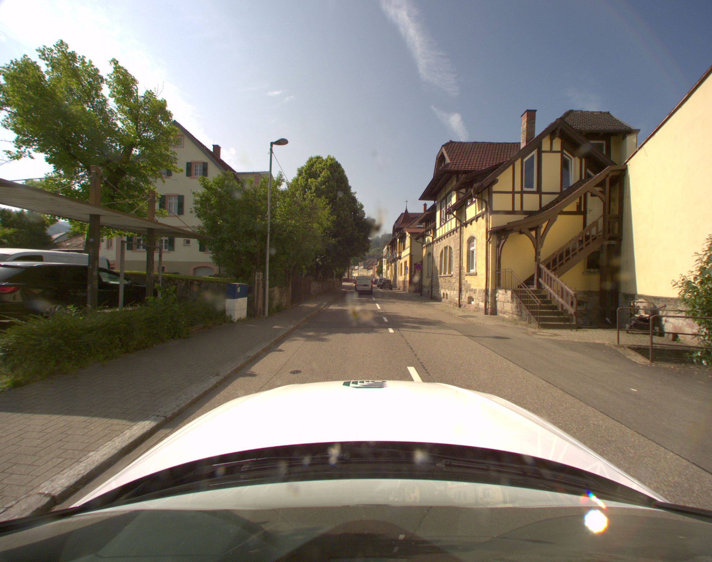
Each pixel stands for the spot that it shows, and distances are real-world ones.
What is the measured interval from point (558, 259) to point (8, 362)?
582 inches

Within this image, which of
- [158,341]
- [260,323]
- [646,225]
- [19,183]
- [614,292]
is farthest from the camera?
[614,292]

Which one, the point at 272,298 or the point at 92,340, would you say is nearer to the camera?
the point at 92,340

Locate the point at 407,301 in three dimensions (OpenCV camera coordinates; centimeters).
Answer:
(322, 150, 1853)

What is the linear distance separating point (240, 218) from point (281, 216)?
1.45 metres

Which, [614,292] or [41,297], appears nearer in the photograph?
[41,297]

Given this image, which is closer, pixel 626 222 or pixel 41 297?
pixel 41 297

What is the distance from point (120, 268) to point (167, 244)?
20725mm

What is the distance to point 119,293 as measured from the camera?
595 cm

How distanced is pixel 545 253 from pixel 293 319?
1112 centimetres

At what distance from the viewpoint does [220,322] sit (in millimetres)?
7676

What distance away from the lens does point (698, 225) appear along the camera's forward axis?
6.28 metres

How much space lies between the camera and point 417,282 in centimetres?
3157

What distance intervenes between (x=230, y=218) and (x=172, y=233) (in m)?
1.77

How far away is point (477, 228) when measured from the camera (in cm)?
1326

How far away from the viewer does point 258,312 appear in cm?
940

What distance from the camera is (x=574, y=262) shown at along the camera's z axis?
1070 centimetres

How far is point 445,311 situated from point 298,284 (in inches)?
314

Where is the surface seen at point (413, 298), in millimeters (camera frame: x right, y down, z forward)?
(4167, 1516, 21276)

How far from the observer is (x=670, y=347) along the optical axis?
6.04 m

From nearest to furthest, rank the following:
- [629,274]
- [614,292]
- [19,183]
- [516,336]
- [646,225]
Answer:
1. [19,183]
2. [516,336]
3. [646,225]
4. [629,274]
5. [614,292]

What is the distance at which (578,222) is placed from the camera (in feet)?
38.7

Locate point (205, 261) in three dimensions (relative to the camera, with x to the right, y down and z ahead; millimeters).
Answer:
(-13399, -1533, 22871)
